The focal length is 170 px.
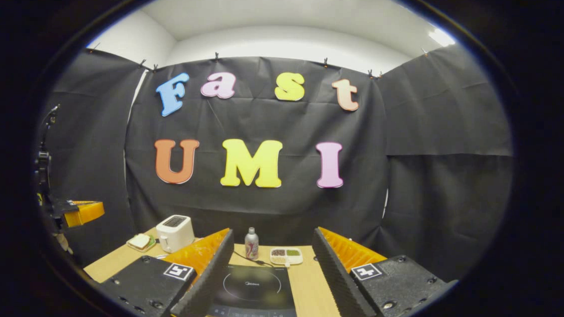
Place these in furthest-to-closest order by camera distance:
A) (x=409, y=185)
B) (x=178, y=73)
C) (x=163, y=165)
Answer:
(x=178, y=73), (x=163, y=165), (x=409, y=185)

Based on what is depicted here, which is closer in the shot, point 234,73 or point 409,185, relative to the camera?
point 409,185

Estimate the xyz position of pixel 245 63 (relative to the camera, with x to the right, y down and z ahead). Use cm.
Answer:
(-27.2, -86.4, 105.8)

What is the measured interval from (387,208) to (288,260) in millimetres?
766

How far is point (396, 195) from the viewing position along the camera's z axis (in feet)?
2.763

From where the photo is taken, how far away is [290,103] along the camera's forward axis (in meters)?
1.051

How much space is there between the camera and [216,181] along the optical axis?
3.006ft

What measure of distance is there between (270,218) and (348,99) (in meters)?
1.101

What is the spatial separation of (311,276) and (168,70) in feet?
6.357

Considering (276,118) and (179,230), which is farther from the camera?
(276,118)

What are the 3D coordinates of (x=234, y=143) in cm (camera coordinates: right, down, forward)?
(-28.5, -10.5, 96.1)

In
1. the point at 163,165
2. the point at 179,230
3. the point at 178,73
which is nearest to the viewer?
the point at 179,230

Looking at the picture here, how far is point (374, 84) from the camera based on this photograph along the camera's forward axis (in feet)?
3.553

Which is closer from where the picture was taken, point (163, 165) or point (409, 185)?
point (409, 185)

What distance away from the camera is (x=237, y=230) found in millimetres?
902

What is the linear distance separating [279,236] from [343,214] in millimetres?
450

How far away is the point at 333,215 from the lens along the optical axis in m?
0.959

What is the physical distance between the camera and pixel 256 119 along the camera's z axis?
1.010 meters

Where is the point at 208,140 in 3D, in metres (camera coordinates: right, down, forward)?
(-0.459, -0.136, 0.944)

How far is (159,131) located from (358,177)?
1.420m

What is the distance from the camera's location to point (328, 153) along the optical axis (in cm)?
99.9

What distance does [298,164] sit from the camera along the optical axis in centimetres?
98.8

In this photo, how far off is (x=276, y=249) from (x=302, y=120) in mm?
902
